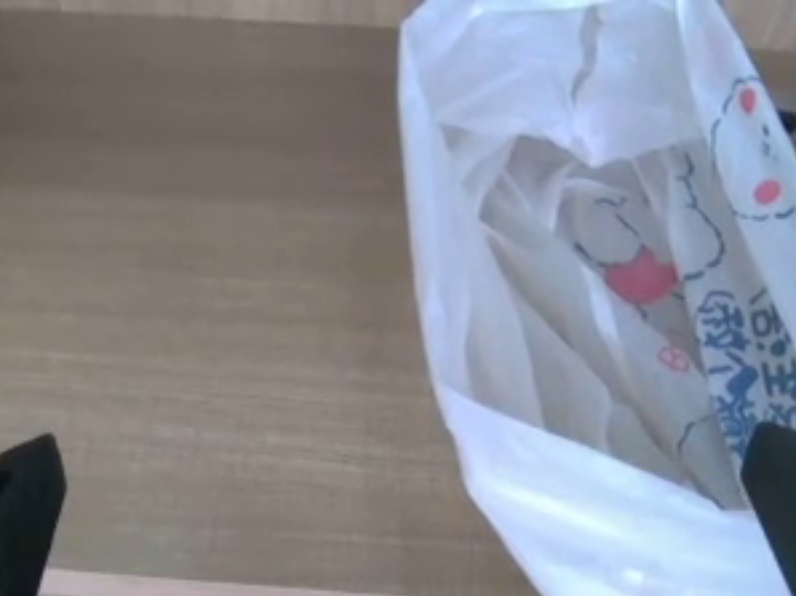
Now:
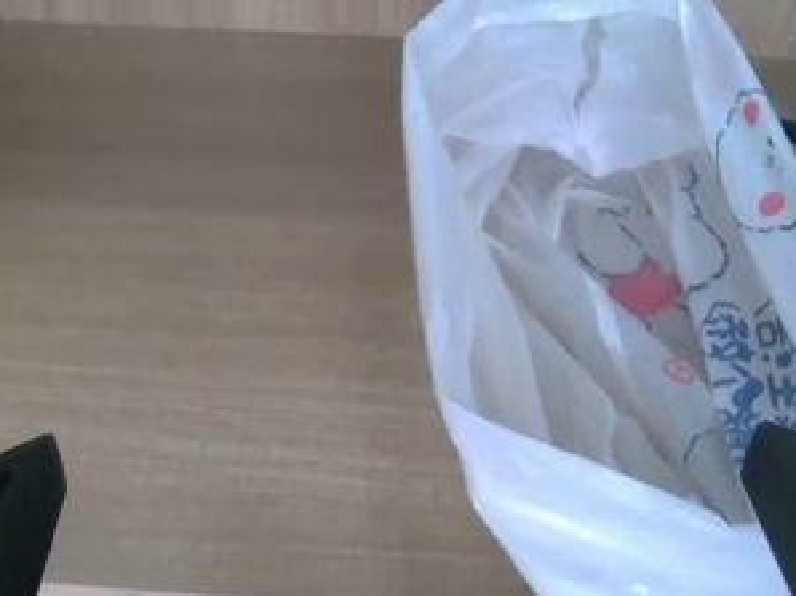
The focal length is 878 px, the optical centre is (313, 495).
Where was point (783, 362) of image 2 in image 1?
[778, 350]
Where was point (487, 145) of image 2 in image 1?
[484, 134]
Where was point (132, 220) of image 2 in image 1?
[128, 208]
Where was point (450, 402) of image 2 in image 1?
[445, 388]
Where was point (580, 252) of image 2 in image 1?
[577, 241]
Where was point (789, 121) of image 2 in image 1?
[785, 111]
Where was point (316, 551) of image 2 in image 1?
[312, 538]
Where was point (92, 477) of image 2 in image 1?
[89, 464]
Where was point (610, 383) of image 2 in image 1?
[605, 371]
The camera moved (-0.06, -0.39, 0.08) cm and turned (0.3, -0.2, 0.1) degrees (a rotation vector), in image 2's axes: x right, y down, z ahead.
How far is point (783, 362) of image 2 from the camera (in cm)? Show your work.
In image 1: (778, 350)
Lens distortion: small
Without the rotation = (778, 350) rotated by (-0.3, 0.2, -0.1) degrees = (781, 354)
Shift in y = 354 - 362 = -8 px, too small to triangulate
Estimated depth ≈ 42.2 cm
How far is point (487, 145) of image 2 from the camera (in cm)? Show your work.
In image 1: (484, 134)
Lens distortion: small
Without the rotation = (484, 134) rotated by (-0.3, 0.2, -0.1) degrees = (486, 139)
Shift in y = 139 - 145 = -6 px, too small to triangulate
Estimated depth ≈ 52.3 cm
